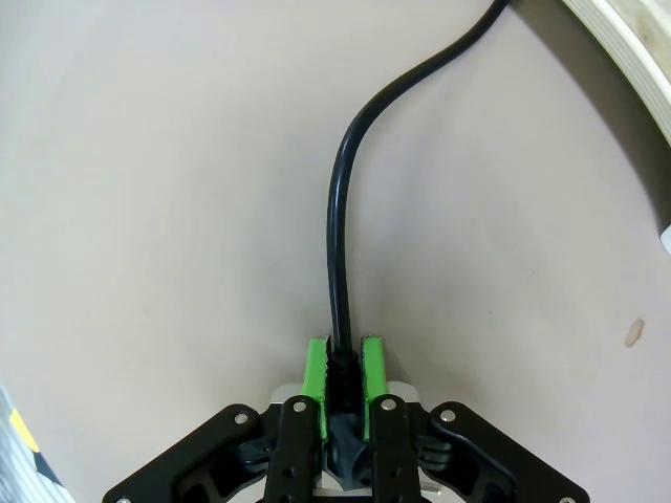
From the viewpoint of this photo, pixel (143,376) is 172mm away.
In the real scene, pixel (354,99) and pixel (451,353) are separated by 120mm, point to point.
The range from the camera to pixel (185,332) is 169mm.
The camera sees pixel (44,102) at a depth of 180mm.
